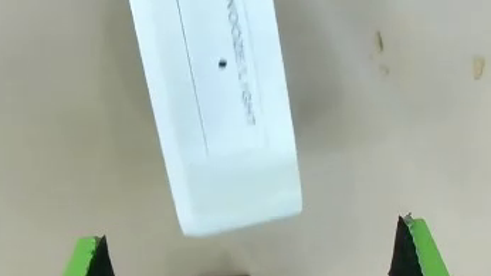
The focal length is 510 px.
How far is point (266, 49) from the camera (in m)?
0.169
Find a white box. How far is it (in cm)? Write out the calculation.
Position in the image: (207, 43)
Edge pixels: (142, 60), (279, 32)
Span in pixels = √((279 - 142)² + (60 - 32)²) = 140 px
Real span ≈ 4.6 cm
Depth = focal length × real span / span in pixels = 510 × 4.6 / 140 = 16.8 cm
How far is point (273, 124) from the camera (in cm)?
17.6
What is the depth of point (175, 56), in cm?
16.7
